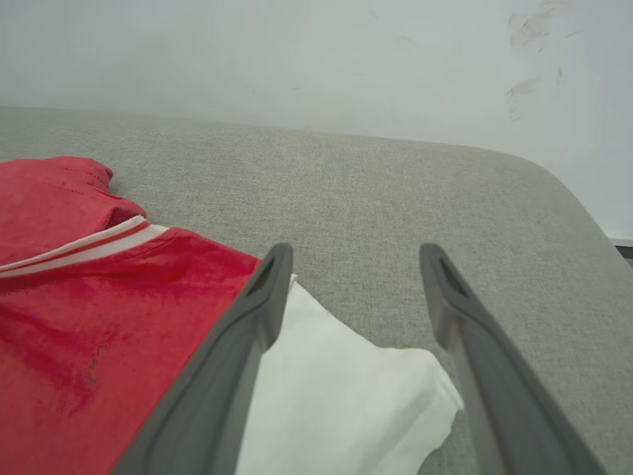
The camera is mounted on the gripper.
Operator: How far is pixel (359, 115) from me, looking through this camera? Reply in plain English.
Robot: Pixel (359, 115) appears at a camera distance of 55 centimeters.
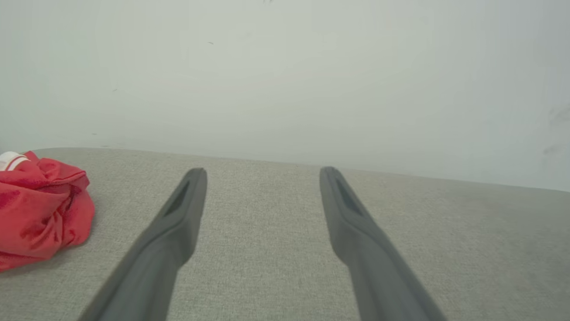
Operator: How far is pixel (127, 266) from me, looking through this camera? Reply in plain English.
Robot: Pixel (127, 266) appears at a camera distance of 7 centimeters.
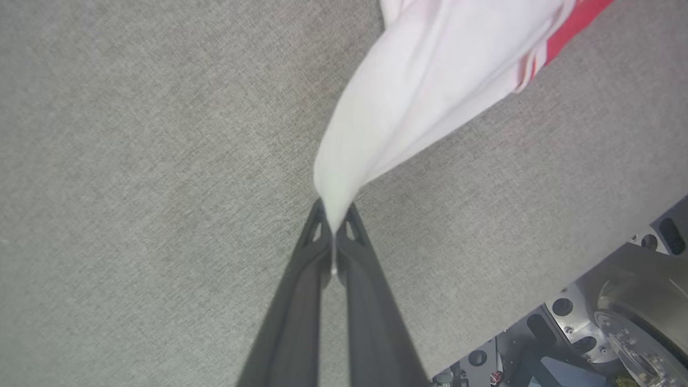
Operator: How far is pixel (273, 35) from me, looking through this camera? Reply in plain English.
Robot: Pixel (273, 35) appears at a camera distance of 13 centimeters.
